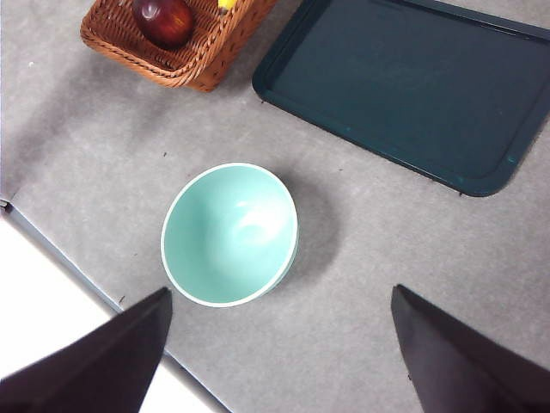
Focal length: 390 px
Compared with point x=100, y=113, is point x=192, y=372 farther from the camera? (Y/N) N
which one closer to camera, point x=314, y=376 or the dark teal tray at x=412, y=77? point x=314, y=376
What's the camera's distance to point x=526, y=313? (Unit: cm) 28.2cm
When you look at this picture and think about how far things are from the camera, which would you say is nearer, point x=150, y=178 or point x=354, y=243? point x=354, y=243
